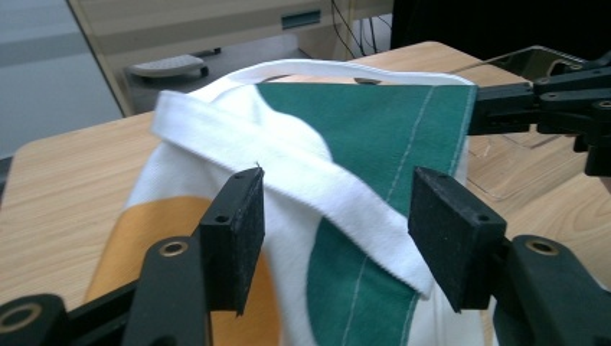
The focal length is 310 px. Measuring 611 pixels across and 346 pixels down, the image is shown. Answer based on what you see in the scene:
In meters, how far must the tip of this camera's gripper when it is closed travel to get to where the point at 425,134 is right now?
0.076

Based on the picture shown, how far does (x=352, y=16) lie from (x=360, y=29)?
0.590ft

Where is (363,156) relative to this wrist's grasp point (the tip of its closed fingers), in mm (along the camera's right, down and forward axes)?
(21, -16, 53)

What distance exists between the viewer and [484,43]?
145.0 centimetres

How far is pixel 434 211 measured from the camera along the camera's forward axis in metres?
0.084

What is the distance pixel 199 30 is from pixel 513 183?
54.68 inches

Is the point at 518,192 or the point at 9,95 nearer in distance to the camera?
the point at 518,192

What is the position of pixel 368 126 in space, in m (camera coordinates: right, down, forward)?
(0.035, -0.026, 0.176)

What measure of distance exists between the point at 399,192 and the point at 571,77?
123 millimetres

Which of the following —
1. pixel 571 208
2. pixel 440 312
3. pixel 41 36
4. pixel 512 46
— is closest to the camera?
pixel 440 312

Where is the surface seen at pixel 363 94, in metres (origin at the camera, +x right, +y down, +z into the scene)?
(0.035, -0.048, 0.189)

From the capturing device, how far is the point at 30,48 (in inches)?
43.52

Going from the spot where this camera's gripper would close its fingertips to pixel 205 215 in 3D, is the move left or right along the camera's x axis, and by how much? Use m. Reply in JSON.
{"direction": "left", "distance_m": 0.033}

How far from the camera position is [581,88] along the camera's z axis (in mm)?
170

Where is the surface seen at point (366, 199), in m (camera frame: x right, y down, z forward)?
(0.028, 0.012, 0.142)

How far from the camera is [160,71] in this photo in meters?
1.776

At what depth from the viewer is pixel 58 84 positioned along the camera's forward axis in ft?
3.950

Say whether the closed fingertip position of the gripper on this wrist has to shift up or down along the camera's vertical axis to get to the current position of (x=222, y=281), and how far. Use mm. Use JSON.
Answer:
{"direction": "down", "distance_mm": 18}

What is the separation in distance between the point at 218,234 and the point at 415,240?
0.194 feet

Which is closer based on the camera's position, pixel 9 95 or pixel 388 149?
pixel 388 149

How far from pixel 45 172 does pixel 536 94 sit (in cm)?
51.7

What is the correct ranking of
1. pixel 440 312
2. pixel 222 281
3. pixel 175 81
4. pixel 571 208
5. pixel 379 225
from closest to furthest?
pixel 222 281 < pixel 379 225 < pixel 440 312 < pixel 571 208 < pixel 175 81

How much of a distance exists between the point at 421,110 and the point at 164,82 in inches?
78.66

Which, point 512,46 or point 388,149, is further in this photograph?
point 512,46

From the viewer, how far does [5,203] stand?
14.13 inches

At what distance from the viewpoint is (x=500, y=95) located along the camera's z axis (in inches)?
6.75

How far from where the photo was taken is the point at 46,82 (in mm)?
1183
